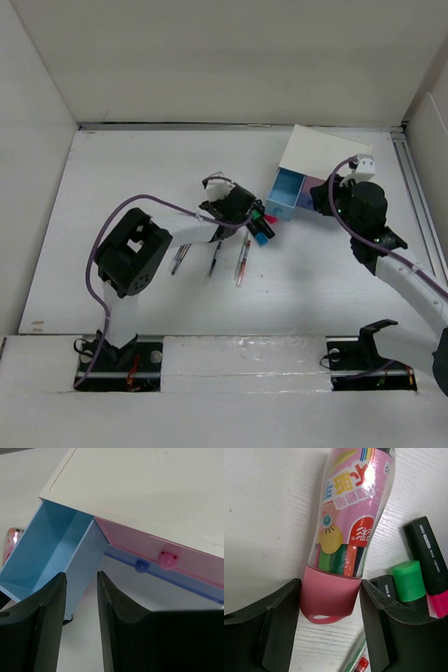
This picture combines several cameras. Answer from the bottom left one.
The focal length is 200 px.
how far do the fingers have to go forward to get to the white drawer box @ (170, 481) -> 8.7 centimetres
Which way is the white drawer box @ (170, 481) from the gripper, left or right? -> right
